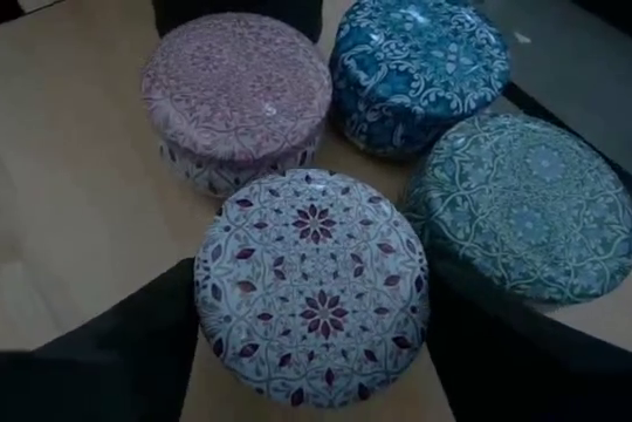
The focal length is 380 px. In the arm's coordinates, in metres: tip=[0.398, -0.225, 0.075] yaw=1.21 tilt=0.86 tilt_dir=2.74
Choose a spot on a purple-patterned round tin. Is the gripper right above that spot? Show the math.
Purple-patterned round tin: at (311, 267)
Spot straight below the gripper: (310, 278)
Gap right in the picture ≈ -0.003 m
Gap up in the picture ≈ -0.006 m (as if seen from straight overhead; perspective puts the point's pixel above the landing spot)
Picture right, in the arm's axes = (cos(yaw), sin(yaw)) = (cos(1.21), sin(1.21)) = (0.353, 0.936)
Picture up, in the arm's axes = (-sin(yaw), cos(yaw)) = (-0.936, 0.353)
Move = gap right × picture right + gap up × picture up = -0.003 × (0.353, 0.936) + (-0.006) × (-0.936, 0.353) = (0.005, -0.005) m
New position = tip + move = (0.398, -0.225) + (0.005, -0.005) = (0.403, -0.230) m
Distance to move = √(0.005² + (-0.005)²) = 0.007 m
Lined up (within 0.02 m)? 0.007 < 0.02, so yes
